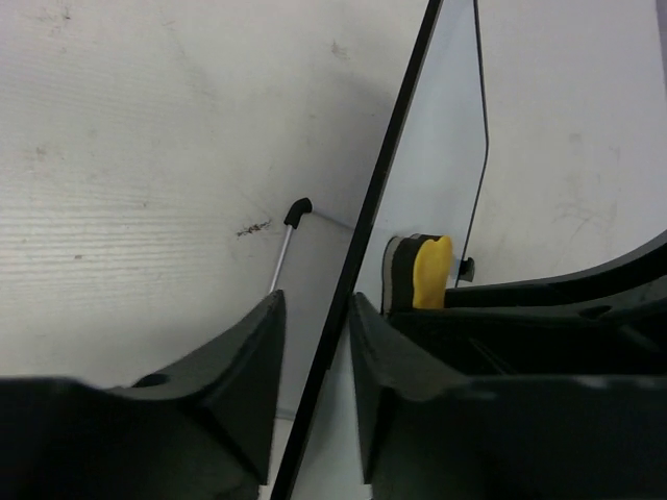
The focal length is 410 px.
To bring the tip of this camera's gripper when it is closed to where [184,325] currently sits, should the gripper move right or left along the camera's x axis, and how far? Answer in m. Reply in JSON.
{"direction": "left", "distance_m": 0.089}

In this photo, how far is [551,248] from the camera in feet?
1.51

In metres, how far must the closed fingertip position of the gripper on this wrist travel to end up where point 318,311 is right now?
0.16

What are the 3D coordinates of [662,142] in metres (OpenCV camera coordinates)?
(0.514, -0.175, 0.629)

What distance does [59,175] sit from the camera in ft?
0.78

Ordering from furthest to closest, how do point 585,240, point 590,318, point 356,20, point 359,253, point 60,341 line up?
point 585,240 > point 356,20 > point 60,341 > point 359,253 > point 590,318

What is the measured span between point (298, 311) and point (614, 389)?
0.27 meters

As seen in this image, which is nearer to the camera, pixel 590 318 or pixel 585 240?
pixel 590 318

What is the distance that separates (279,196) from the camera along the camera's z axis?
0.30 metres

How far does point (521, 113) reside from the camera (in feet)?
1.51

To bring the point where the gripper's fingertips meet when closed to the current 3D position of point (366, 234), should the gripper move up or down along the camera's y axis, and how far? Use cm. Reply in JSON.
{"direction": "up", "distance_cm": 2.5}

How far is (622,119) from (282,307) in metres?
0.64

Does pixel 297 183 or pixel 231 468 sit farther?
pixel 297 183

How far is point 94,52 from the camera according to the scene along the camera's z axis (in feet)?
0.82

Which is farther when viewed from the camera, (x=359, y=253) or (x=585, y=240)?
(x=585, y=240)

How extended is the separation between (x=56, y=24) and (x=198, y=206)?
13.4cm

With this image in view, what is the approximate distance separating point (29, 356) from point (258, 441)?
19.6cm

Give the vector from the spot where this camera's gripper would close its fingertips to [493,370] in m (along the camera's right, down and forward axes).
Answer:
(0.066, 0.026, 0.004)

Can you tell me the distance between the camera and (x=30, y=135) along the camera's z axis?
0.23 metres

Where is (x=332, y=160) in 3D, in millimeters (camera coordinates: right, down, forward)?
(1, -75, 329)

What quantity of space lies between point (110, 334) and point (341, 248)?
170 mm

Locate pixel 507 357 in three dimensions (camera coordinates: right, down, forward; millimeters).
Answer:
(64, 38, 149)

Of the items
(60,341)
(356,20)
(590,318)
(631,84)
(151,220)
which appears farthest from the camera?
(631,84)

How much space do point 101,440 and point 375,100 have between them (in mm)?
359

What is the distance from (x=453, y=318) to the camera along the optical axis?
159 mm

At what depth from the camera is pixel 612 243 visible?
0.53 metres

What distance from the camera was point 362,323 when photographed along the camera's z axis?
110 millimetres
